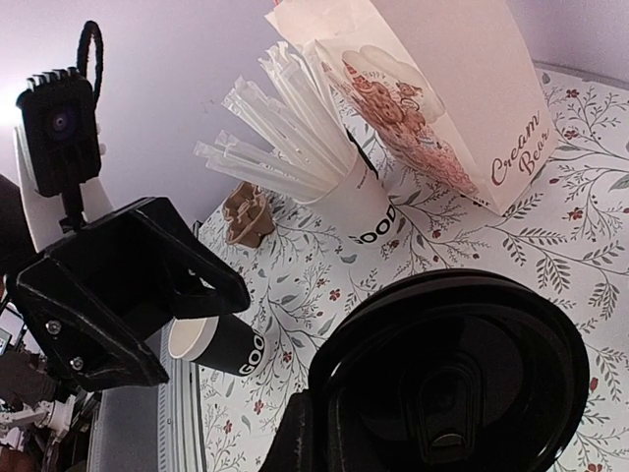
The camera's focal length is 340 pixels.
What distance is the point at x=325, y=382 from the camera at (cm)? 8.5 cm or so.
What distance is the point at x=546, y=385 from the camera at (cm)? 8.3 cm or so.
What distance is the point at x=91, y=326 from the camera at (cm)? 9.5 cm or so.
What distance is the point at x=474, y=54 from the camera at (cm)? 20.8 cm or so.
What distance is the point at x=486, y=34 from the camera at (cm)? 20.3 cm or so.
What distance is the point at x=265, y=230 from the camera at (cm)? 58.4 cm or so.
